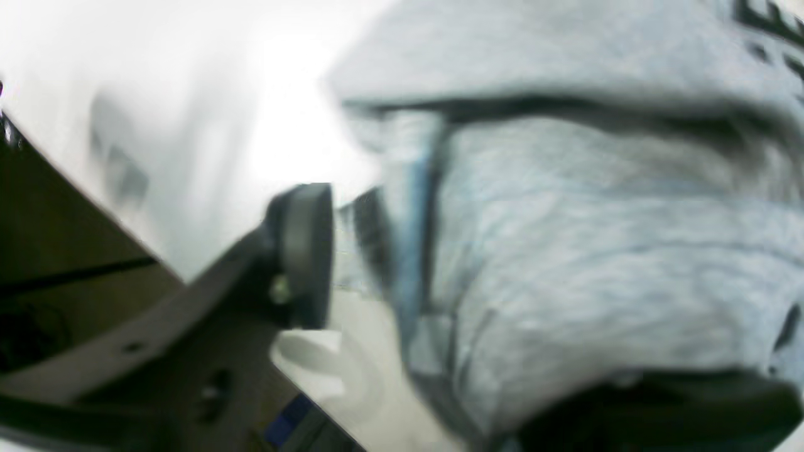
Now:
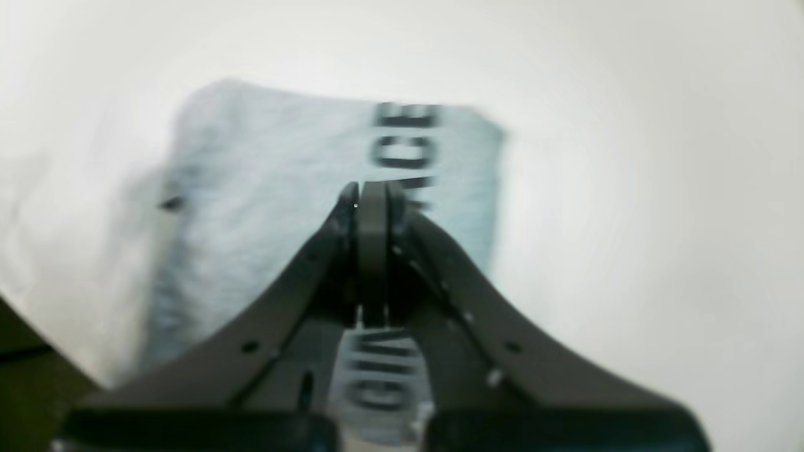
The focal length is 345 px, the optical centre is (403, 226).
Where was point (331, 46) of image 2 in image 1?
out of view
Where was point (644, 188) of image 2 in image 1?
out of view
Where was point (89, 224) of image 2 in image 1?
[236, 159]
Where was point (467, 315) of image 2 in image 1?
on the gripper
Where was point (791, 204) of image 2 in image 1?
out of view
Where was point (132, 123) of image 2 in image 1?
[289, 28]
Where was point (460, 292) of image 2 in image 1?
on the gripper
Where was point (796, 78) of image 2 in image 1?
out of view
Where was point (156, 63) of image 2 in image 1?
out of view
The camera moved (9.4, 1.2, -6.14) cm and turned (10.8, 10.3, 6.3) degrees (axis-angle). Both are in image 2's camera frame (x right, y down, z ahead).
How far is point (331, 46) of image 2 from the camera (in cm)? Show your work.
Match in image 1: out of view, so can't triangulate
Depth by eye: about 23.7 cm
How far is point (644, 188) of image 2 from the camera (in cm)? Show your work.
Match in image 1: out of view, so can't triangulate
Depth by eye: about 21.8 cm
